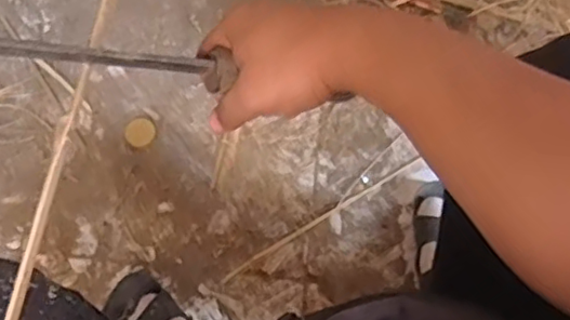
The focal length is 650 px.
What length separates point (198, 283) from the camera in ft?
2.592

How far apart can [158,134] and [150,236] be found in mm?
132

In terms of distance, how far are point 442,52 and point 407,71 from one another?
2.2cm

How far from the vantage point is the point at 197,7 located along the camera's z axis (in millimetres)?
905

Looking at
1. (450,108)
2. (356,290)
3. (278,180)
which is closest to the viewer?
(450,108)

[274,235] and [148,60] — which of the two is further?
[274,235]

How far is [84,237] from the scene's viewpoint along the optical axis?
810 mm

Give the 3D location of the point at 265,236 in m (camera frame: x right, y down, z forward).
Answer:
(-0.024, 0.093, 0.801)

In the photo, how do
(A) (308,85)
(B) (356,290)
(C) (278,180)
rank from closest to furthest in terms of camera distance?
(A) (308,85)
(B) (356,290)
(C) (278,180)

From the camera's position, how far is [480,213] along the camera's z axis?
1.174ft

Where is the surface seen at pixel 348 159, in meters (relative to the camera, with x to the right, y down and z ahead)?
(0.081, -0.001, 0.831)

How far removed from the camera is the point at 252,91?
0.405 meters

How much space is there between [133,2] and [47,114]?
19.3 cm

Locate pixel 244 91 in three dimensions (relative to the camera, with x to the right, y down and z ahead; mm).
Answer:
(-25, -43, 408)

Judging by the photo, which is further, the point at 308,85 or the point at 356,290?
the point at 356,290

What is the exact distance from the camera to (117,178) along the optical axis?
0.829 metres

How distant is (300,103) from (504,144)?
0.409 feet

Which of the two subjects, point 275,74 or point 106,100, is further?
point 106,100

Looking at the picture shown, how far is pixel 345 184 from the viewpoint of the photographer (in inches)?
32.39

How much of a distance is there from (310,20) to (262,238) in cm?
44.9

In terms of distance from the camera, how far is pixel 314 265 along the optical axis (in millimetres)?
792

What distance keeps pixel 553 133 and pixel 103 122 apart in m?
0.648

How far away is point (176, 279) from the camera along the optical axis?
791 mm
